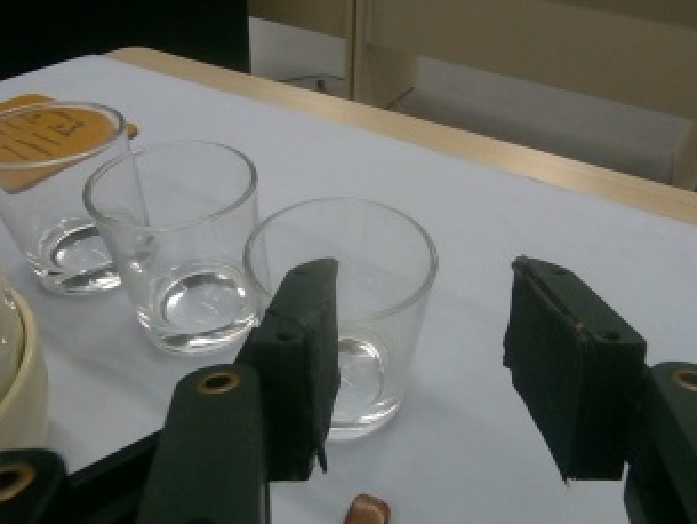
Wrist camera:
From where the camera sits, does pixel (371, 51) lie nearer than pixel (558, 175)? Return a boolean.
Answer: false
How far off is pixel (396, 399) from pixel (60, 266)?
Answer: about 19.2cm
Note to self: check how much farther pixel (12, 21) is from the camera than pixel (451, 364).
Answer: about 76.0cm
